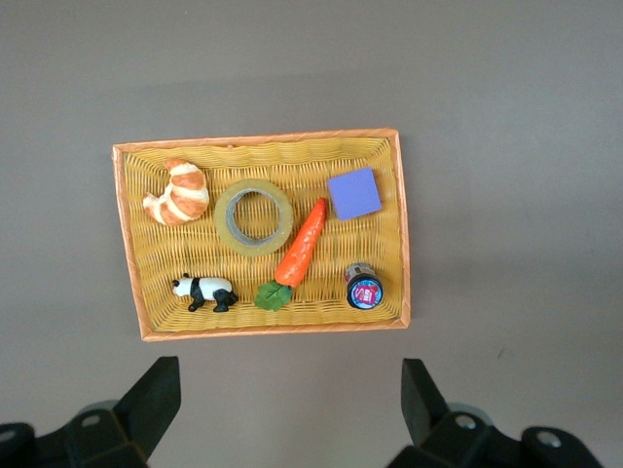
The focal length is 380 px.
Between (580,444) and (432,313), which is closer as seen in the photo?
(580,444)

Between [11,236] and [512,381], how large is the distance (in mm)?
844

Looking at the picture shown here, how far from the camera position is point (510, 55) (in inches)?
21.97

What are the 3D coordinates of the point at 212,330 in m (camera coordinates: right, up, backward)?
(-0.149, -0.134, -0.549)

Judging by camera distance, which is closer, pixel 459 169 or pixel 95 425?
pixel 95 425

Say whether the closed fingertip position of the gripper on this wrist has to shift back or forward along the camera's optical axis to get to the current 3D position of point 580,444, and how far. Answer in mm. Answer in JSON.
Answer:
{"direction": "back", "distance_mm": 69}

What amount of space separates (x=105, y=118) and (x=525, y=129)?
638 millimetres

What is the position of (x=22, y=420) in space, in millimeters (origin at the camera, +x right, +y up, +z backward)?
(-488, -305, -627)

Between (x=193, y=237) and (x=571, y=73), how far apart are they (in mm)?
627

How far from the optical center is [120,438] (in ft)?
0.328

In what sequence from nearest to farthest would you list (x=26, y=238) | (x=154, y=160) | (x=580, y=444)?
(x=580, y=444) → (x=154, y=160) → (x=26, y=238)

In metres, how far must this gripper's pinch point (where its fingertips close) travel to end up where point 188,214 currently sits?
0.424

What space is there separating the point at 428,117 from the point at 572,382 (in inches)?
19.73

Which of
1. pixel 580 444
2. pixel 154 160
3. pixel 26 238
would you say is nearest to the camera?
pixel 580 444

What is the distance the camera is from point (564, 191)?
0.585 m

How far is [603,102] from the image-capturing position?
56.8cm

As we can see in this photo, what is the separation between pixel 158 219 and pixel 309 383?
35.4cm

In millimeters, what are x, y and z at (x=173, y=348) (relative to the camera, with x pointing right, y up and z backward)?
(-230, -180, -614)

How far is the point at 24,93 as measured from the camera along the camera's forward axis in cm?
56.0

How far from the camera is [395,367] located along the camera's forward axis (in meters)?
0.621

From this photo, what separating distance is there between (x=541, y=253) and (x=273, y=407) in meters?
0.504

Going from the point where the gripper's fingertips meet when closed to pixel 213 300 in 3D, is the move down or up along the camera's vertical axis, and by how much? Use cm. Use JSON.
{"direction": "down", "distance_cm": 3.8}

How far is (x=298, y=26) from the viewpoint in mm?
551

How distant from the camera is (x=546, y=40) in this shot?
556 millimetres

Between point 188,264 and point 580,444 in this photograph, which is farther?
point 188,264

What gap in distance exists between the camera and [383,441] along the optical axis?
639 mm

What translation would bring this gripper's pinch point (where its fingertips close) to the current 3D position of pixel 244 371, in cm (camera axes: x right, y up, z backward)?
(-10.5, -15.8, -45.6)
